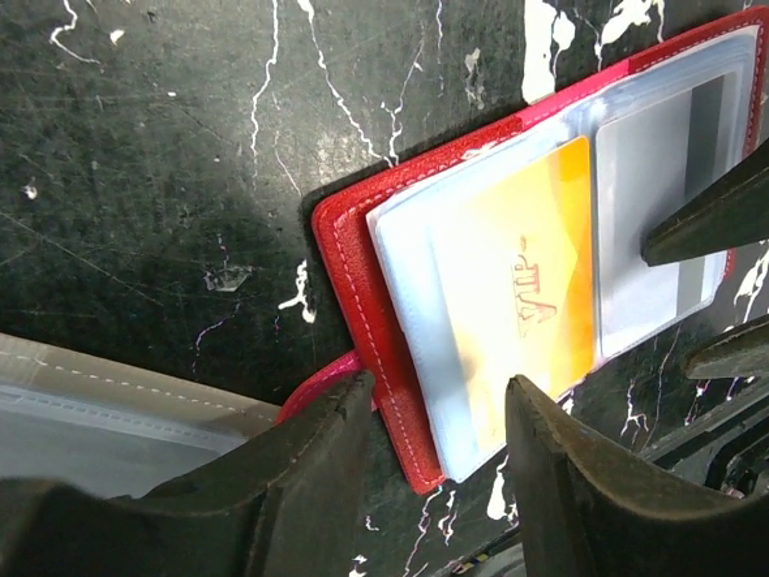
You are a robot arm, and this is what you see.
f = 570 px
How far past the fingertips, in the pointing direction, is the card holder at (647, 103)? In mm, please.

66mm

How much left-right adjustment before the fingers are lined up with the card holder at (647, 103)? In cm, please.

right 6.0cm

